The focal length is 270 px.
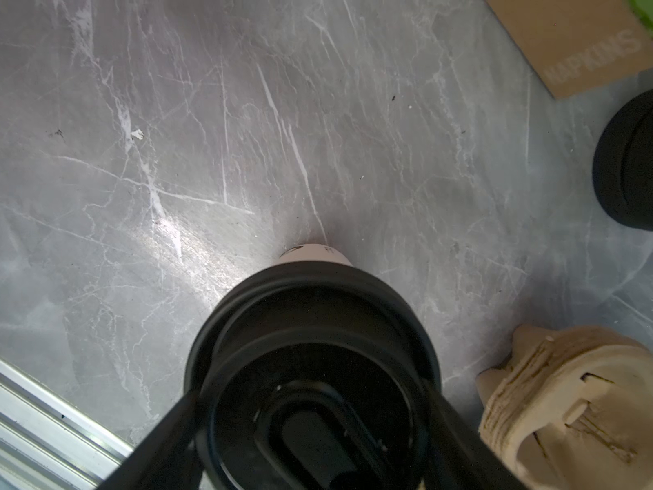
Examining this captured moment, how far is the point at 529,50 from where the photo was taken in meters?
0.173

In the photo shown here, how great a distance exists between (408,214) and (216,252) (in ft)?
0.449

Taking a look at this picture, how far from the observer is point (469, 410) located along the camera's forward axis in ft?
0.752

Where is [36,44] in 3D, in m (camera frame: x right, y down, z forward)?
(-0.179, -0.116, 0.158)

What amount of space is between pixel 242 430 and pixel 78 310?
0.636 feet

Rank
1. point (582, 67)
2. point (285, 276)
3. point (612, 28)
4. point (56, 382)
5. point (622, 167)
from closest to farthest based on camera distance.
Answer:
point (285, 276) < point (612, 28) < point (582, 67) < point (622, 167) < point (56, 382)

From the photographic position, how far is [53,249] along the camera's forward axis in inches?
7.21

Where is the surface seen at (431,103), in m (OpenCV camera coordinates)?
(0.068, -0.086, 0.180)

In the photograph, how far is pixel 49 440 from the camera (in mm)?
214

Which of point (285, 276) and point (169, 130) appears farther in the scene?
point (169, 130)

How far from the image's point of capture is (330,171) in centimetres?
18.5

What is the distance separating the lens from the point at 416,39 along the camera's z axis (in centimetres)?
17.2

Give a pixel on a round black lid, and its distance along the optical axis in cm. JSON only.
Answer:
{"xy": [310, 340], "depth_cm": 7.4}

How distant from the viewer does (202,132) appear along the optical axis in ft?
0.571

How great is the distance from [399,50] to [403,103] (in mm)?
30

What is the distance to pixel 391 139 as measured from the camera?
0.183 metres

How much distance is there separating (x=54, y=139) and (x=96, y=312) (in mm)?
114

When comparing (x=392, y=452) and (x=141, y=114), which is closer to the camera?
(x=392, y=452)
